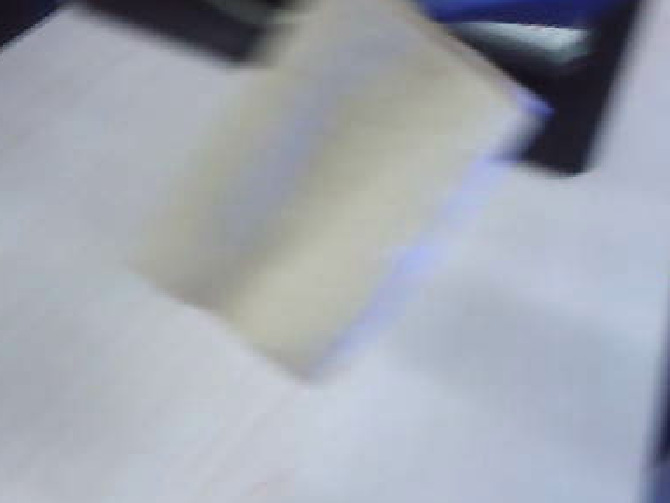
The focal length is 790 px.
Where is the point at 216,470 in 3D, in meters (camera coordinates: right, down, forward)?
(-0.035, 0.065, 0.229)

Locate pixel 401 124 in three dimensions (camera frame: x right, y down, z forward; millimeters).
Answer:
(12, -23, 143)

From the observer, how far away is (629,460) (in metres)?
0.254

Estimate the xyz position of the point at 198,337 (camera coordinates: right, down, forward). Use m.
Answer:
(-0.046, 0.029, 0.264)

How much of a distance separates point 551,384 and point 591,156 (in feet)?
0.454

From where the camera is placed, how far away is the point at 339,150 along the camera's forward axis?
14.6cm

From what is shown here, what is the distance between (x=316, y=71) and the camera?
146 millimetres

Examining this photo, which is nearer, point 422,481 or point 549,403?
point 422,481

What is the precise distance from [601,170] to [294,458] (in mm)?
207

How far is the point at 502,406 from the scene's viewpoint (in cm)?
26.1

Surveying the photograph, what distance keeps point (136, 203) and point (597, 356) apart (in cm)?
18.1

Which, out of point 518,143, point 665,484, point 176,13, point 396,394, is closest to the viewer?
point 396,394

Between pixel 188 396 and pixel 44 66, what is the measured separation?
0.198m

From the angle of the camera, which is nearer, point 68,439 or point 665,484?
point 68,439

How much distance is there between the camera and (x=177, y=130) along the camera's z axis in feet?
1.130

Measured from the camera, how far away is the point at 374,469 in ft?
0.778

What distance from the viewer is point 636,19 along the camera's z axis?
1.542 ft

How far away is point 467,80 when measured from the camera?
14.1 cm

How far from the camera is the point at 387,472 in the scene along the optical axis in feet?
0.777

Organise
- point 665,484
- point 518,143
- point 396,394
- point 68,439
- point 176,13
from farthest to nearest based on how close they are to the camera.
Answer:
point 665,484 > point 176,13 > point 518,143 > point 396,394 > point 68,439

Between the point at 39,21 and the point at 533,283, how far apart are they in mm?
269

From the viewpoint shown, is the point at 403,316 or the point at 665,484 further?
the point at 665,484

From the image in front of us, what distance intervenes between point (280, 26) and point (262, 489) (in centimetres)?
25.6
